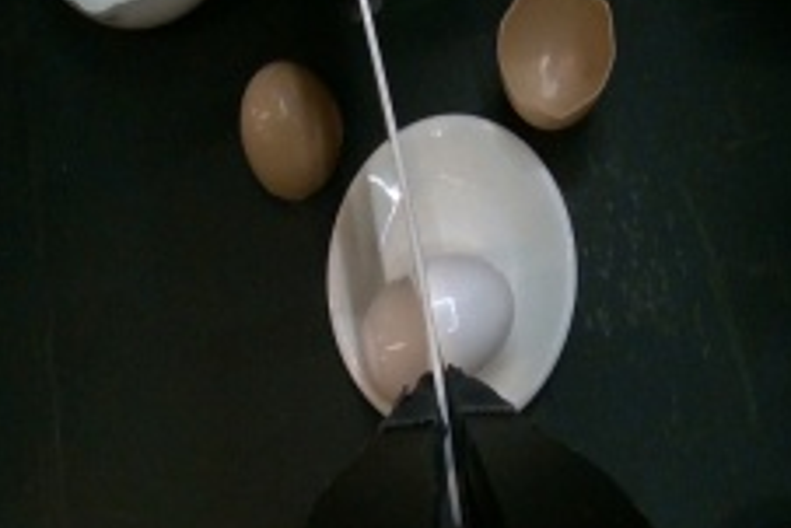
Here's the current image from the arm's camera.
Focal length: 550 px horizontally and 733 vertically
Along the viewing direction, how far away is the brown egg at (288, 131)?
22.6cm

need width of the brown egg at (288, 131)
4.2cm

